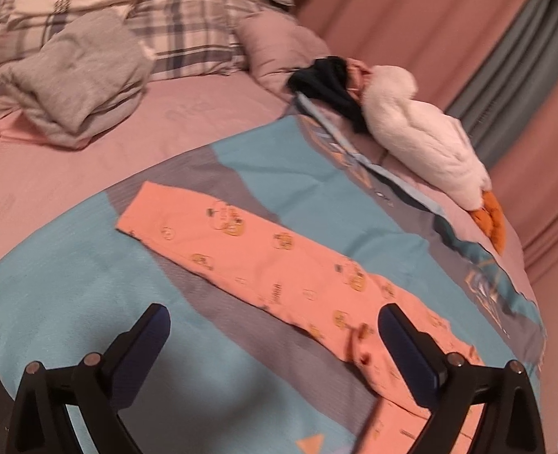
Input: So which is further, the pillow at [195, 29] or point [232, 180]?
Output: The pillow at [195, 29].
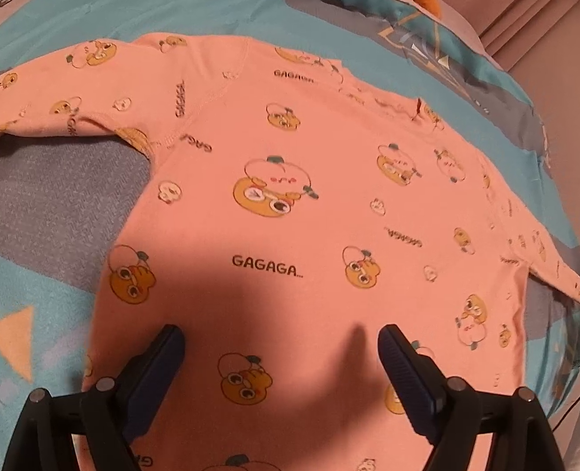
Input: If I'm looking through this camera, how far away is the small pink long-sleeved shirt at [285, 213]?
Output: 14.7 cm.
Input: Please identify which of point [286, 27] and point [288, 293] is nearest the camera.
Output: Point [288, 293].
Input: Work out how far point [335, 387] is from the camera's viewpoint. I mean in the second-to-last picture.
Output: 21.3 cm.
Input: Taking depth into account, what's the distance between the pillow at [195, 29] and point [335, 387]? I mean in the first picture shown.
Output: 73.4 cm.
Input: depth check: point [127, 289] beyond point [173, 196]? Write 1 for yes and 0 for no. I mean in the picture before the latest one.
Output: 0
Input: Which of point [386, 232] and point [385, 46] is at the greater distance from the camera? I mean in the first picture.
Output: Point [385, 46].
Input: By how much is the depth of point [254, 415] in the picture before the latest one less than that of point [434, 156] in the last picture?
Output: 6.8 cm.
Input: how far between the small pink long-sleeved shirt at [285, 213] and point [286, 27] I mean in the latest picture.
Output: 26.2 cm.
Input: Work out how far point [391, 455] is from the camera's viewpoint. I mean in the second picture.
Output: 11.2 cm.
